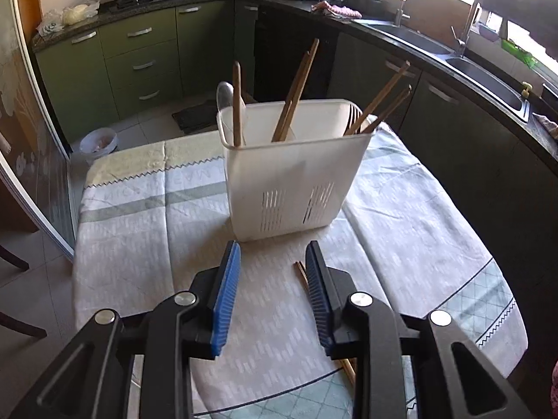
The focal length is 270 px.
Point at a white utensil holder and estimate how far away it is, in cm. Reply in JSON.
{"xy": [287, 186], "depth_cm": 26.0}
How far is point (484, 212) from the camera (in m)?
0.716
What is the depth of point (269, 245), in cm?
32.6
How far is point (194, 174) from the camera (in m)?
0.398
